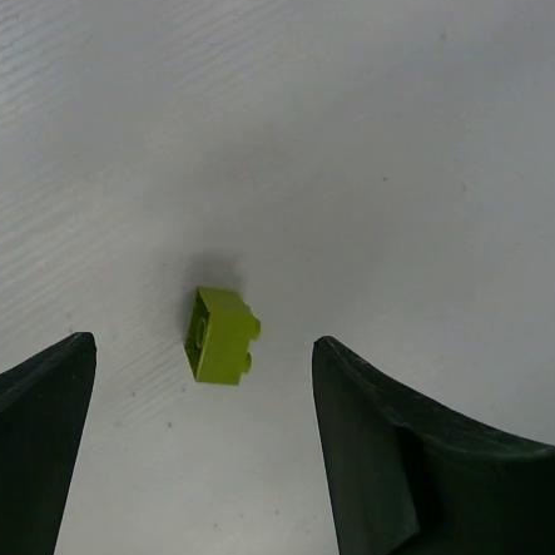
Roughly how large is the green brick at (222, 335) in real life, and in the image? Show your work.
Real size: about 4.2 cm
Opposite edges: (212, 382), (232, 290)
Apparent size = sqrt((232 - 212)^2 + (382 - 290)^2) = 94 px
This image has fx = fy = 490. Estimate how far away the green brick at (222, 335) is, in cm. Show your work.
Depth = focal length * real size / apparent size = 490 * 4.2 / 94 = 21.9 cm
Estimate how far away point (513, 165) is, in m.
0.239
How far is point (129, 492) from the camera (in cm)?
25.3
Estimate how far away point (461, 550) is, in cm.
6.2
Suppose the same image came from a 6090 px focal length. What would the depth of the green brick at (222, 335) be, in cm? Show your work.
Depth = focal length * real size / apparent size = 6090 * 4.2 / 94 = 272.1 cm
